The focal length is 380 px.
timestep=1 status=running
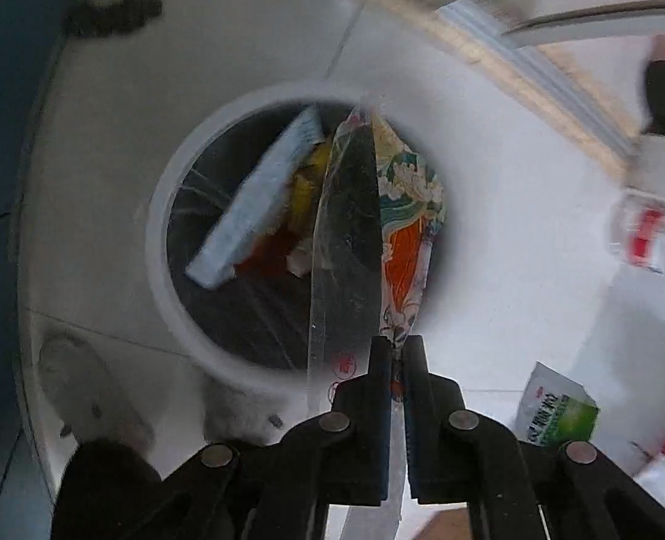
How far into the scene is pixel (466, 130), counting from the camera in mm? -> It's 559 mm away.
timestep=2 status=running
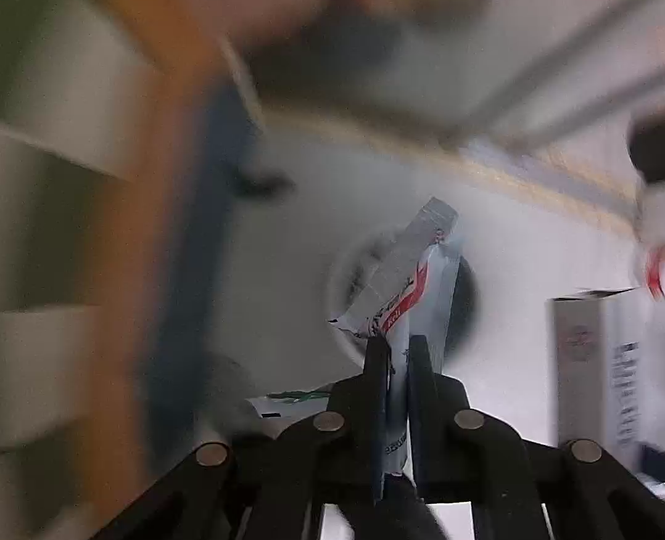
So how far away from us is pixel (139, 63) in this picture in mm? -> Depth: 157 mm.
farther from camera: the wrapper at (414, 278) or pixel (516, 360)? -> Pixel (516, 360) is further away.
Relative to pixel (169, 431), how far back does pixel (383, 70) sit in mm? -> Close to 175 mm.
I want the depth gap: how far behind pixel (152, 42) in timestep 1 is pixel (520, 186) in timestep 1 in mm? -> It's 236 mm deeper.
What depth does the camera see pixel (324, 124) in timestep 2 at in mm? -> 811 mm.
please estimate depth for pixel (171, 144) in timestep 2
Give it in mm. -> That's 219 mm.
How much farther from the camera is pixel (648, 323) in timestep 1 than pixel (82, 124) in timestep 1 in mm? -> About 310 mm.
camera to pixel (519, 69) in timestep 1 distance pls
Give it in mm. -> Pixel (519, 69) in timestep 1 sits about 536 mm away.
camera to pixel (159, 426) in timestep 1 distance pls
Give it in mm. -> Close to 594 mm.
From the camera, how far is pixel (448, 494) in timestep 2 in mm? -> 66 mm or so.
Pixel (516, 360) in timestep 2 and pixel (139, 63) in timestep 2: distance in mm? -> I get 953 mm.
